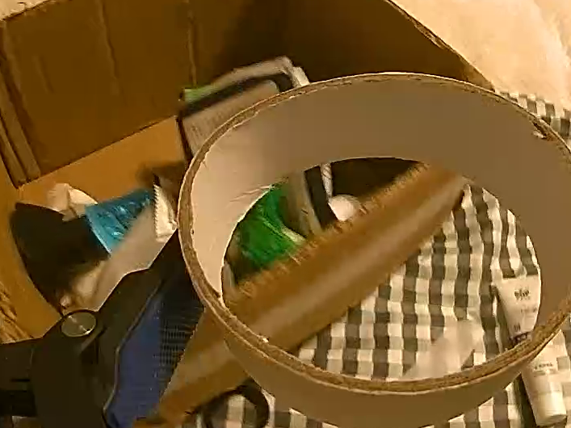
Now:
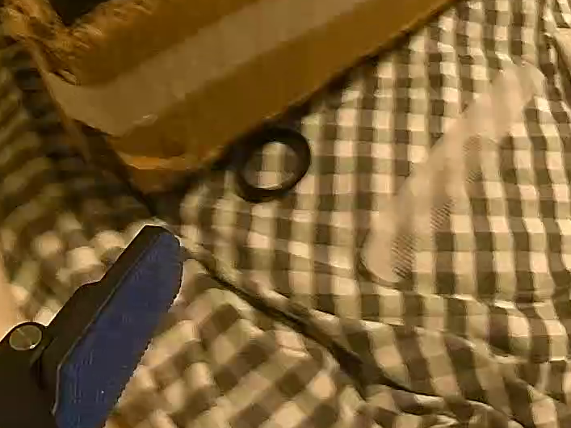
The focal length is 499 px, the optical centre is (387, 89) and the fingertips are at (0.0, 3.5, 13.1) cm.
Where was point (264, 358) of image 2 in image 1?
out of view
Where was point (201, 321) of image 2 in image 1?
out of view
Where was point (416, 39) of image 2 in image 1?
[367, 299]
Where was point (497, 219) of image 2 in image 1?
out of view
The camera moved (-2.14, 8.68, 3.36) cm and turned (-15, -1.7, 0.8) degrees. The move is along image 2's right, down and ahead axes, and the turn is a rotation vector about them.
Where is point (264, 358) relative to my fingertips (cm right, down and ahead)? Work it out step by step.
Same point in image 1: out of view, so can't triangulate
Depth by eye ≈ 17.5 cm
Right of the camera ≈ -4.9 cm
Down from the camera ≈ 10.8 cm
From the fingertips = (right, down, depth) - fingertips = (-4.9, 10.8, 17.5) - (0.0, 3.5, 13.1) = (-4.9, 7.3, 4.4) cm
Between the fingers? no
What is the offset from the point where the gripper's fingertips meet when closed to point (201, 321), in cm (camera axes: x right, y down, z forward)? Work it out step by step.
Same point in image 1: out of view, so can't triangulate
Depth by eye ≈ 17.8 cm
Right of the camera ≈ -7.6 cm
Down from the camera ≈ 9.5 cm
From the fingertips = (right, down, depth) - fingertips = (-7.6, 9.5, 17.8) - (0.0, 3.5, 13.1) = (-7.6, 6.0, 4.7) cm
Between the fingers? no
